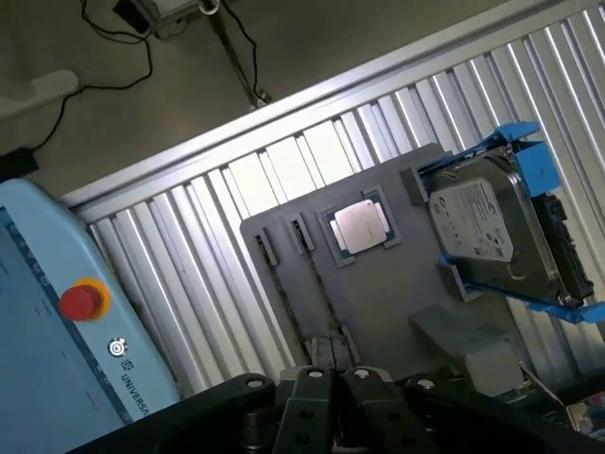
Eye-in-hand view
The depth of the pendant located at 79,301 is 0.30 meters.
From the lens, the processor chip located at 361,228 is about 0.34 meters away.
Seen from the camera, the slatted desk located at 237,179 lies at a depth of 0.36 meters.
Between the spot at 491,59 and the hard drive located at 492,232, the object deeper in the scene is the spot at 491,59.
Of the spot at 115,106 and the spot at 313,153, nearest the camera position is the spot at 313,153.
The depth gap between the spot at 289,425 and the farther spot at 168,31 is 1.11 meters.
From the viewpoint of this photo, the gray holder located at 379,313 is 0.35 meters away.
